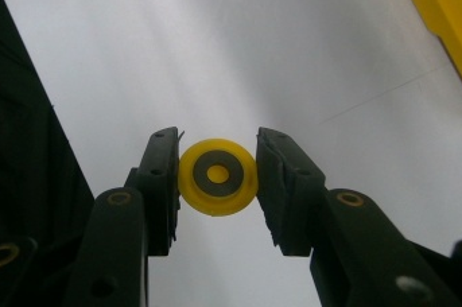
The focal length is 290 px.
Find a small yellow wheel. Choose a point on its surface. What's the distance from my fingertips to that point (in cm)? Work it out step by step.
Where the fingertips would meet: at (218, 162), depth ≈ 11.2 cm
Small yellow wheel: at (217, 182), depth ≈ 8.8 cm
Forward = object depth - fingertip depth = 8.8 - 11.2 = -2.4 cm
Right of the fingertips ≈ -0.2 cm
Down from the fingertips ≈ 0.5 cm
Distance = √(forward² + right² + down²) = √((-2.4)² + (-0.2)² + 0.5²) = 2.5 cm
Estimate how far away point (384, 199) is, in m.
0.232
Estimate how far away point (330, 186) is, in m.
0.239
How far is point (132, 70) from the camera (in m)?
0.264
